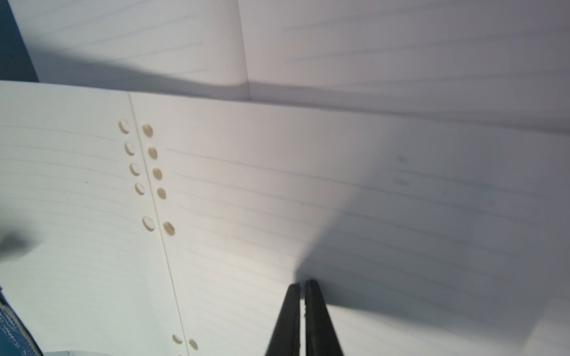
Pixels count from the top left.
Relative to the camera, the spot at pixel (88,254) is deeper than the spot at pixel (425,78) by 4.3 inches.
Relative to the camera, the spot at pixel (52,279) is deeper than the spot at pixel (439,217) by 5.4 inches.
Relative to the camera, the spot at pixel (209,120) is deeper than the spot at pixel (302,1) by 1.0 inches.
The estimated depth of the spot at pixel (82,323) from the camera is 8.8 inches.
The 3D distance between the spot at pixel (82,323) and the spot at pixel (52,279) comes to 2.0 inches.
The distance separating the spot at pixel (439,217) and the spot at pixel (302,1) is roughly 2.9 inches.
